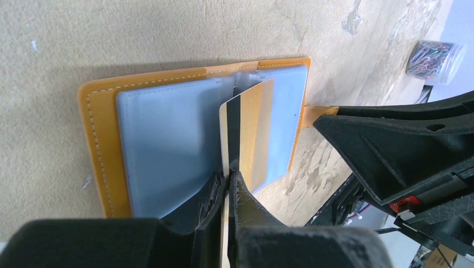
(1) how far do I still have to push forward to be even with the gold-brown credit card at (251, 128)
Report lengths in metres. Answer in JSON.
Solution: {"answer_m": 0.026}
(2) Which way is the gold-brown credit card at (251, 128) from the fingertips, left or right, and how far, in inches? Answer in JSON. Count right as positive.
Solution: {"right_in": 0.6}
